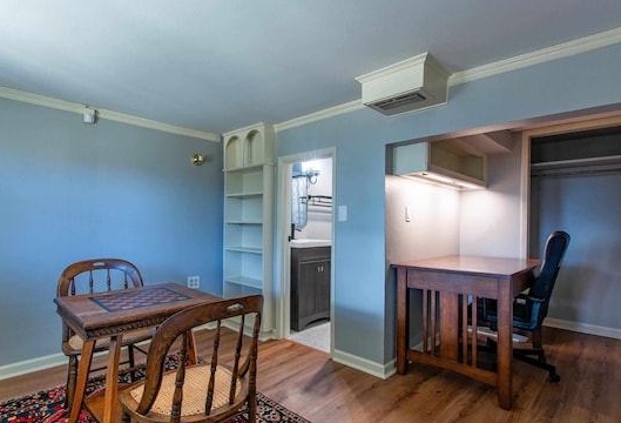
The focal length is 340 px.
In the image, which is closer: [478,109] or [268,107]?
[478,109]

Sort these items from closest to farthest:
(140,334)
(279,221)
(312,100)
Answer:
(140,334)
(312,100)
(279,221)

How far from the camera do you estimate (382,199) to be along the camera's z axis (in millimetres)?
2639

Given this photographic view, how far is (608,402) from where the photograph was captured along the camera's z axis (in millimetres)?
2256

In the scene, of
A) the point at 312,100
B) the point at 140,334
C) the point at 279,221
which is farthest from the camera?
the point at 279,221

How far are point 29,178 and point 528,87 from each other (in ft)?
11.4

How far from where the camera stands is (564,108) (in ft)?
6.40

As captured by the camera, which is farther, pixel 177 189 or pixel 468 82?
pixel 177 189

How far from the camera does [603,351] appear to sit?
10.4 ft

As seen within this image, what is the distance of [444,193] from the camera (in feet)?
11.7

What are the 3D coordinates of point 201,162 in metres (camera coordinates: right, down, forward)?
(-1.19, -0.52, 3.58)

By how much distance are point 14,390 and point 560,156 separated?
5.54 m

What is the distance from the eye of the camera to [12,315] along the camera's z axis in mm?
2351

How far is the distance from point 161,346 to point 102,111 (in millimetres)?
2598

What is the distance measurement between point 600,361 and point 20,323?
4.69m

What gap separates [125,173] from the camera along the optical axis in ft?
9.87

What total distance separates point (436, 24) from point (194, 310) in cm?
174

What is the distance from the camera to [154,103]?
275 centimetres

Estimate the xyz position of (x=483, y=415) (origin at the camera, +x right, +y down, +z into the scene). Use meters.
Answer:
(1.04, 1.24, 2.06)

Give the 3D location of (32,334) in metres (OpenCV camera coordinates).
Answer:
(-2.18, 0.96, 2.44)

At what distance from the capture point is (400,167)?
2679mm

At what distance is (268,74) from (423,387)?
7.96 ft

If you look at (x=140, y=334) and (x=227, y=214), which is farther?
(x=227, y=214)
